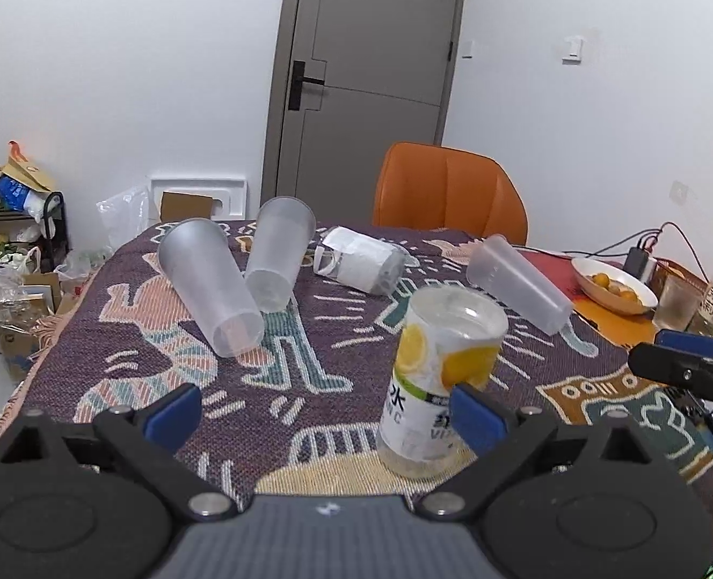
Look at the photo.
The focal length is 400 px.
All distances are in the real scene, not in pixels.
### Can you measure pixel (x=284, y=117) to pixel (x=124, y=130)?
747 mm.

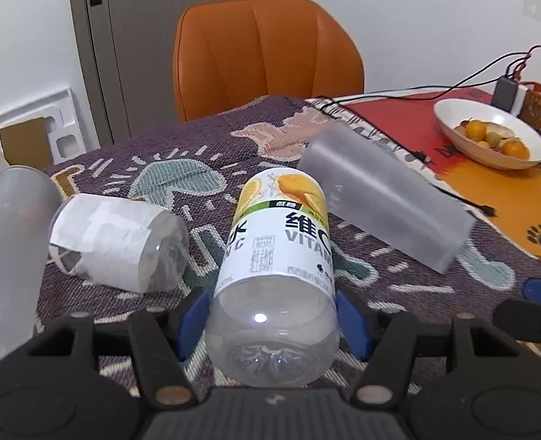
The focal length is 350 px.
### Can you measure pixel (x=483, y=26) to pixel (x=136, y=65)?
1406 mm.

